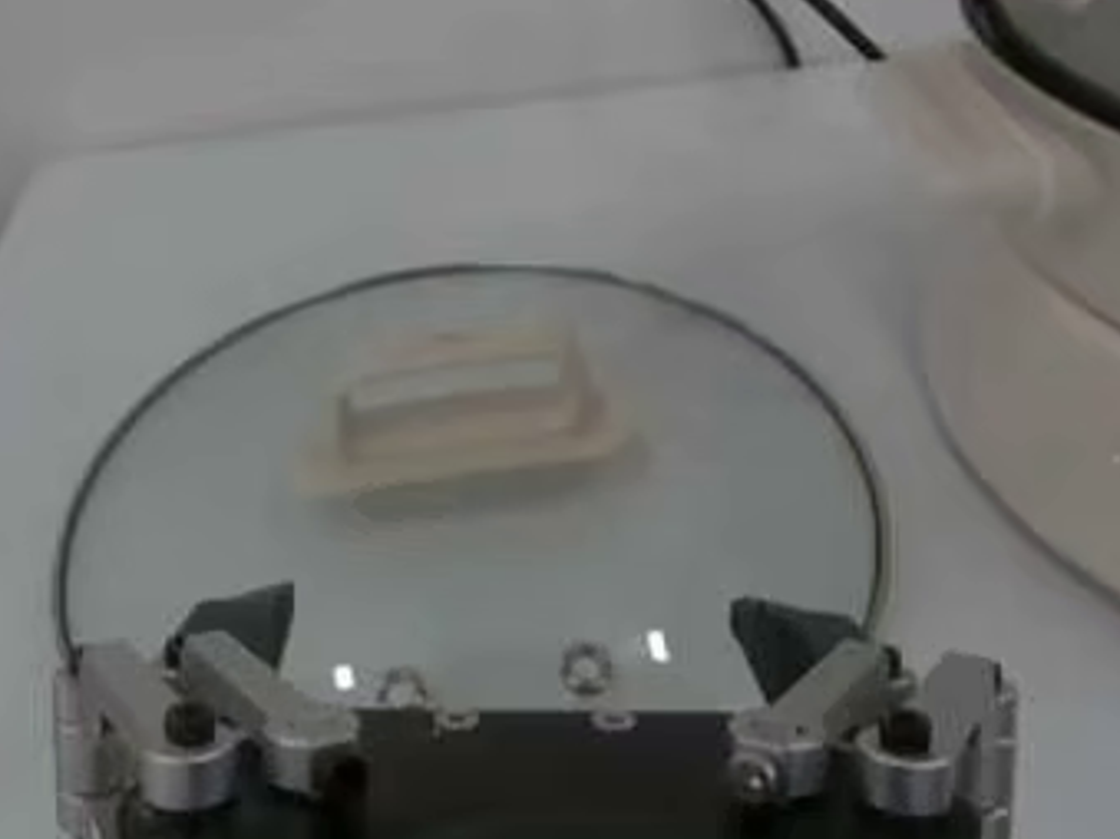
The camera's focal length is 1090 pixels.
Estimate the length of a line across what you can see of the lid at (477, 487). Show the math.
Actual size ≈ 27.5 cm
Opposite edges: (94, 473), (880, 502)
Size in pixels = √((880 − 94)² + (502 − 473)²) = 787 px
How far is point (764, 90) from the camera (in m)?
0.61
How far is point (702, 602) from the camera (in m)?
0.33
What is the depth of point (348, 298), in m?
0.47
